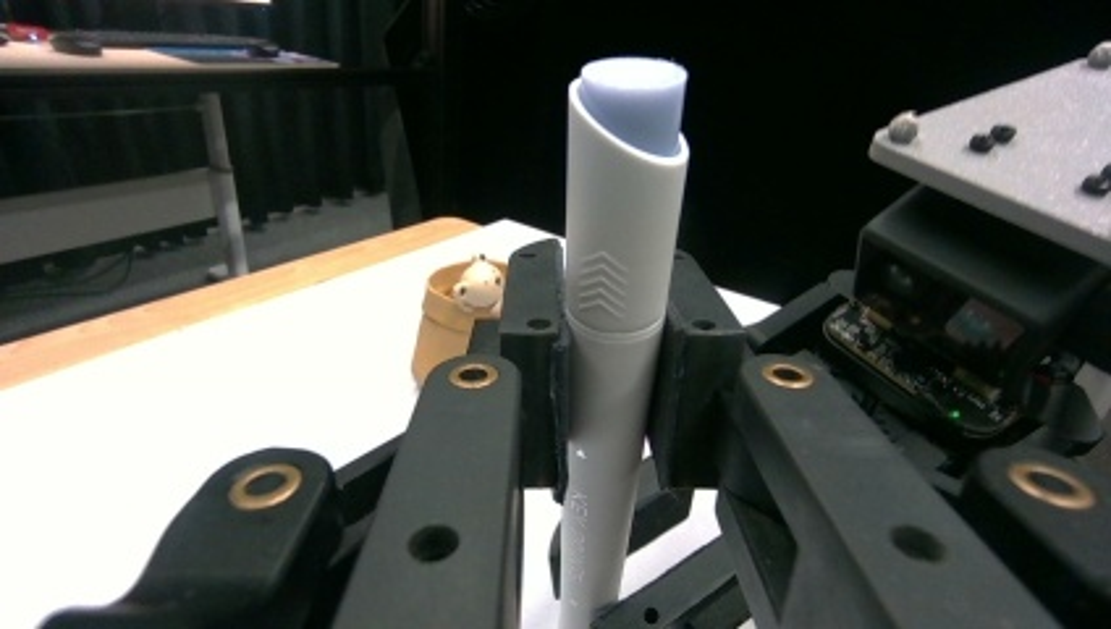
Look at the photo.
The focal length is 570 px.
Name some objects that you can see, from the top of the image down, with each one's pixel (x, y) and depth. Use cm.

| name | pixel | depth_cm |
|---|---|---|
| small beige toy | [480, 289] | 33.4 |
| brown paper cup | [446, 328] | 35.5 |

